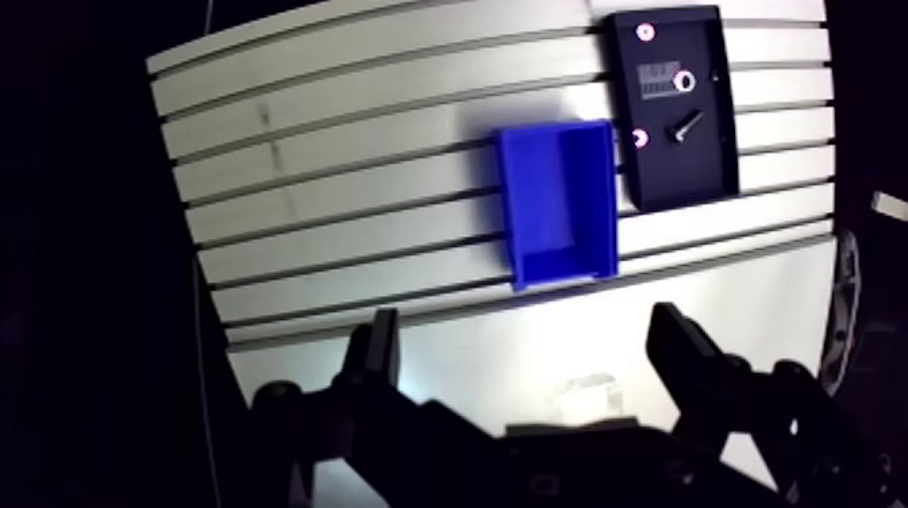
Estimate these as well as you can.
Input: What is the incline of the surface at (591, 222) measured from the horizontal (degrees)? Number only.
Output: 80
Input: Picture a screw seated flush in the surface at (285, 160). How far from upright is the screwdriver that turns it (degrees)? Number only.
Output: 0
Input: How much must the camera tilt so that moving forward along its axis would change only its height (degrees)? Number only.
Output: 17
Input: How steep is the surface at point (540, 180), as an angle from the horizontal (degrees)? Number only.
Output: 2
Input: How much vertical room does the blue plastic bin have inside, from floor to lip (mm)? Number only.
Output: 71
